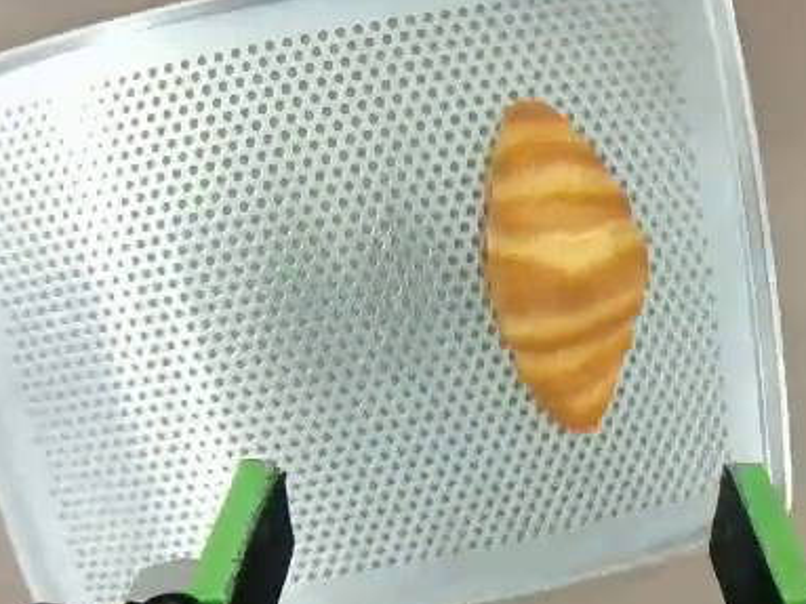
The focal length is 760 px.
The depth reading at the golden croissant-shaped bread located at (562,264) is 0.305 metres.
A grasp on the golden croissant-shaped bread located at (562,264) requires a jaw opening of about 0.070 metres.
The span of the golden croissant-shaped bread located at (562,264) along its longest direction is 0.139 metres.
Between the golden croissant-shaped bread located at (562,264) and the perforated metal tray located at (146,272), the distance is 0.192 metres.
